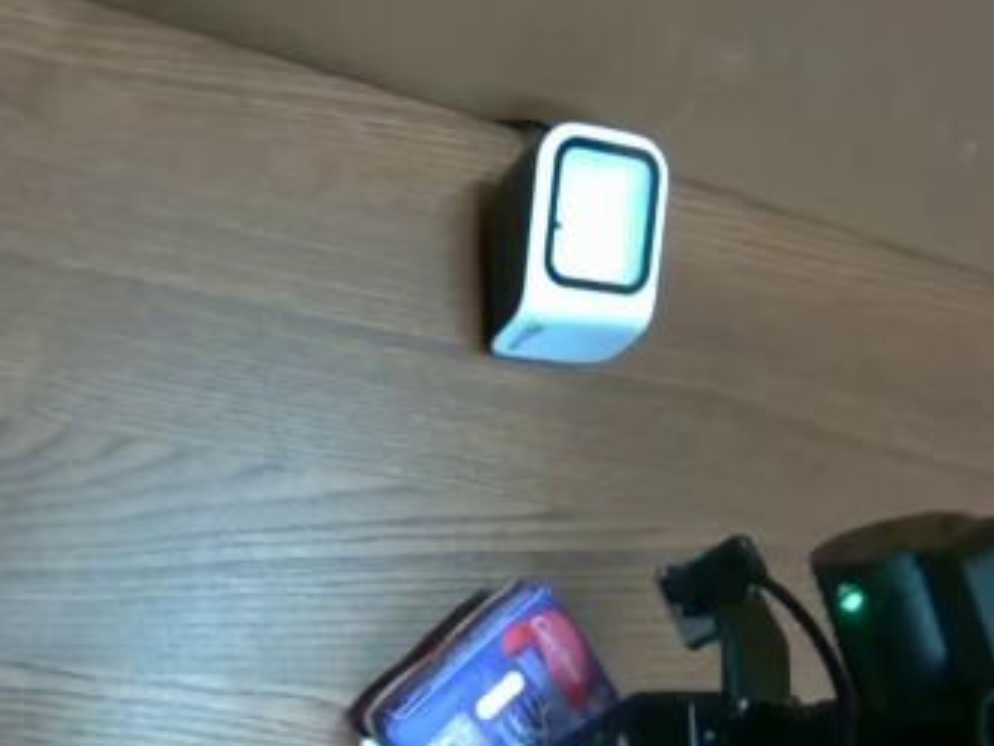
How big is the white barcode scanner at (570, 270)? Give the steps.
Actual size: about 13.7 cm
Edge pixels: (563, 360), (584, 124)
Apparent size = sqrt((584 - 563)^2 + (360 - 124)^2) = 237 px
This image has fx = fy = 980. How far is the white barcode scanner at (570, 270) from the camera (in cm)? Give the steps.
Distance = focal length * actual size / apparent size = 980 * 13.7 / 237 = 56.6 cm
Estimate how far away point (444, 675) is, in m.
0.493
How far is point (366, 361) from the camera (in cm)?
57.4
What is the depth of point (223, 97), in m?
0.574
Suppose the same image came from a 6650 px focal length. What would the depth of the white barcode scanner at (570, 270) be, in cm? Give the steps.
Distance = focal length * actual size / apparent size = 6650 * 13.7 / 237 = 384.4 cm
